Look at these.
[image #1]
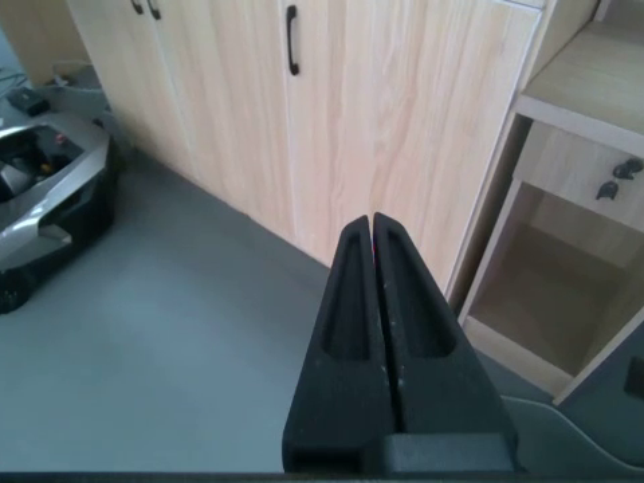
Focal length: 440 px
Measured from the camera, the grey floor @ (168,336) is 1060 millimetres away.
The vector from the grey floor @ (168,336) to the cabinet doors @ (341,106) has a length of 659 millimetres.
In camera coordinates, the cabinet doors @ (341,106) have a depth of 802 millimetres.
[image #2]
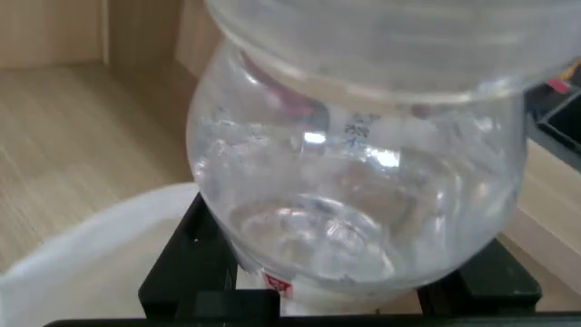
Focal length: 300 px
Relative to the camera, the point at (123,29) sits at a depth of 441 millimetres.
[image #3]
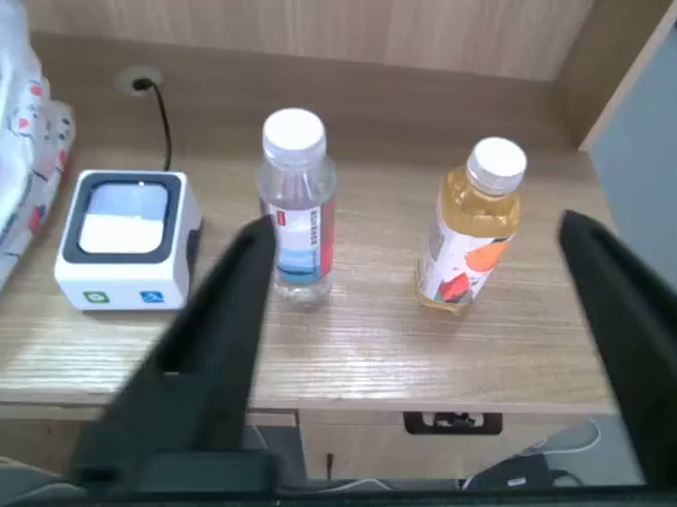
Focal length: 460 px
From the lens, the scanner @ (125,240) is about 411 millimetres away.
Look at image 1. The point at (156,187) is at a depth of 1375 millimetres.
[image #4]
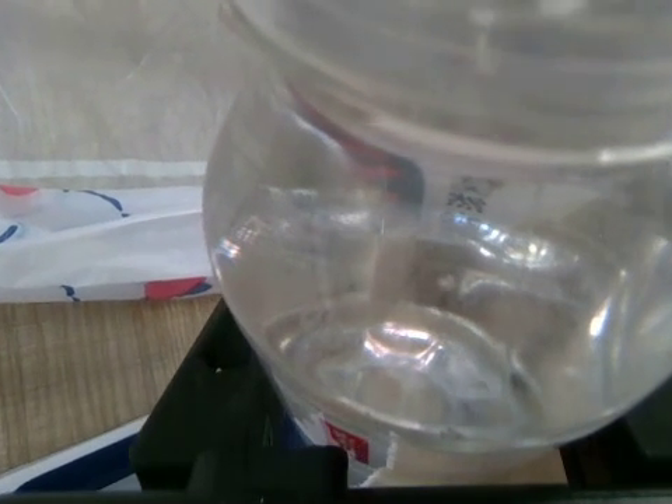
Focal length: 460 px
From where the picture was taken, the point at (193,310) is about 233 millimetres away.
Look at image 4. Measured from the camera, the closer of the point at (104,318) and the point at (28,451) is the point at (28,451).
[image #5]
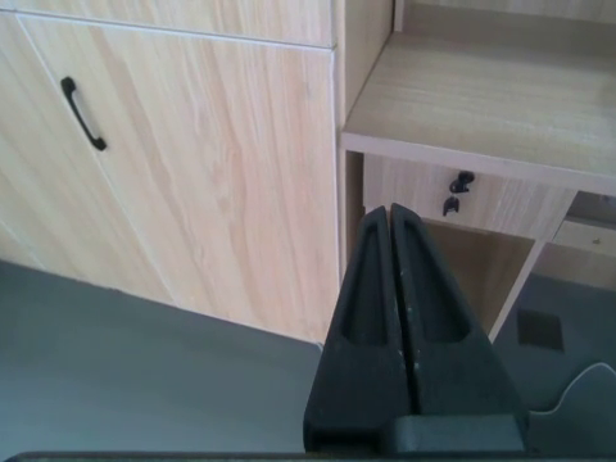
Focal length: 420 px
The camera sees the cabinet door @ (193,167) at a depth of 676 millimetres.
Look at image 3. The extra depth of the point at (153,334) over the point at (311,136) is 128 millimetres.
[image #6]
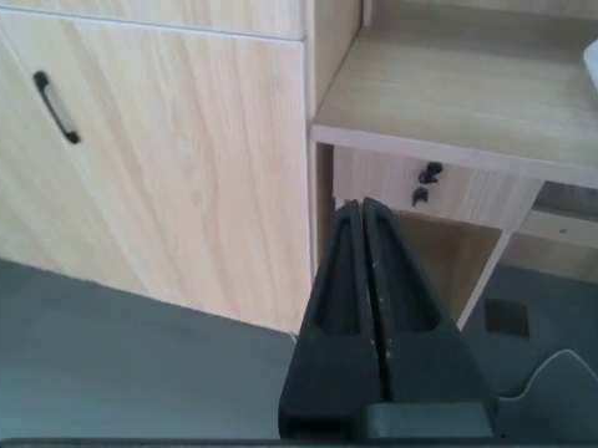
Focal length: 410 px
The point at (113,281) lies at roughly 1014 millimetres from the camera.
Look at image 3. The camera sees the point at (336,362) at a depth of 414 millimetres.
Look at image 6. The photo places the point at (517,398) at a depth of 906 millimetres.
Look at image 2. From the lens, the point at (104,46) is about 442 millimetres away.
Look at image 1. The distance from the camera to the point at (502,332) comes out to 952 millimetres.
